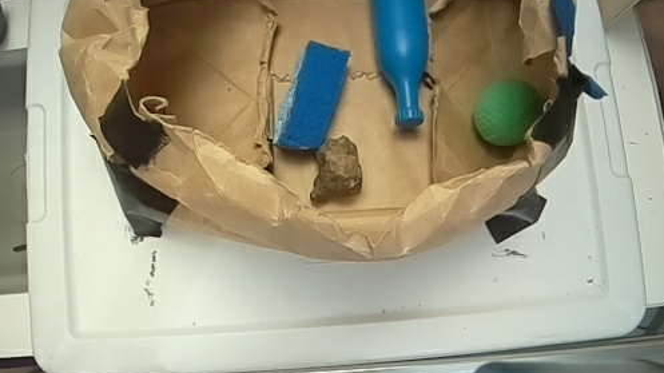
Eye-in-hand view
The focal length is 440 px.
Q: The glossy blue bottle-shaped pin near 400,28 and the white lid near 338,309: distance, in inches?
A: 7.0 in.
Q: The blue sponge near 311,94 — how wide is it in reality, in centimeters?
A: 3.0 cm.
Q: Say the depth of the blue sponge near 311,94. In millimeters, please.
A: 266 mm.
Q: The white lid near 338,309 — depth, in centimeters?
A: 28.3 cm.
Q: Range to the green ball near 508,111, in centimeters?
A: 26.2 cm.
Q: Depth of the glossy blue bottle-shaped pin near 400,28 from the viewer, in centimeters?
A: 26.5 cm.
